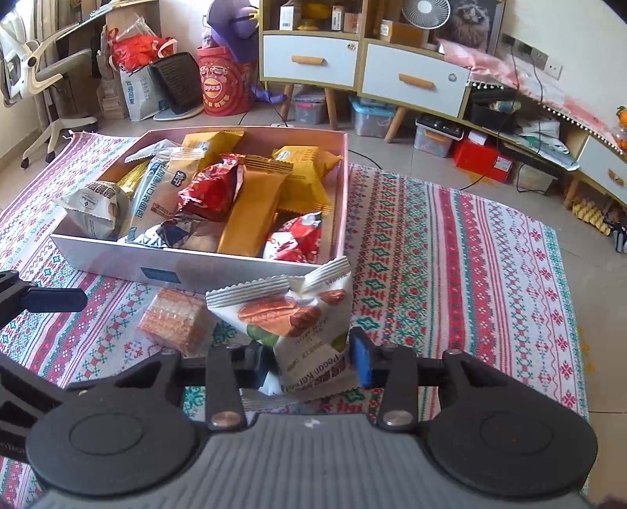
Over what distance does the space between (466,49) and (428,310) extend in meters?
1.054

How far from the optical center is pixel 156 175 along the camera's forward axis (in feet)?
0.710

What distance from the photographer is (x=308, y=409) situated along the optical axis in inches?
5.98

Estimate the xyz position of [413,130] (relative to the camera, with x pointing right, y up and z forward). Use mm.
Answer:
(422, 558, 1061)

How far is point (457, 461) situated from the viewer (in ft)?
0.129

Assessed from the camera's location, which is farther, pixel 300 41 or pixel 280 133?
pixel 300 41

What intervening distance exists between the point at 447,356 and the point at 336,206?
0.594 feet

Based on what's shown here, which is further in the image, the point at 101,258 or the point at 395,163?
the point at 395,163

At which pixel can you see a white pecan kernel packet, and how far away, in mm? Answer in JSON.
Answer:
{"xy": [302, 333], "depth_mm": 117}

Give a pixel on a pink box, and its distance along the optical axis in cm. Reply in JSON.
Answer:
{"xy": [220, 266], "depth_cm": 17.5}

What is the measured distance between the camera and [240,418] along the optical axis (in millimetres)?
56

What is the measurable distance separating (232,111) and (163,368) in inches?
53.60

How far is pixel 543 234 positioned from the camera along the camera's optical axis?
0.270m

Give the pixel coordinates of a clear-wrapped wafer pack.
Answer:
(174, 323)

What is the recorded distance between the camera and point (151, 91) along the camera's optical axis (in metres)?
1.121

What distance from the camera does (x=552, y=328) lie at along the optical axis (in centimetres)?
19.7

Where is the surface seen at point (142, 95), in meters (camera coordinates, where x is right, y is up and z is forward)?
(-0.856, 0.868, 1.110)

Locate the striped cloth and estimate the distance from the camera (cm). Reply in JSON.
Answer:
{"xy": [451, 274], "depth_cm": 23.2}

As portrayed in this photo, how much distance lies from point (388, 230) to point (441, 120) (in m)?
0.941

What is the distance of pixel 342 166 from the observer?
0.264 metres

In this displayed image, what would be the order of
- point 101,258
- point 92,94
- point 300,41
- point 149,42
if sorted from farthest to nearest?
point 92,94 > point 149,42 > point 300,41 > point 101,258

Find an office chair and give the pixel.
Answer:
(47, 78)
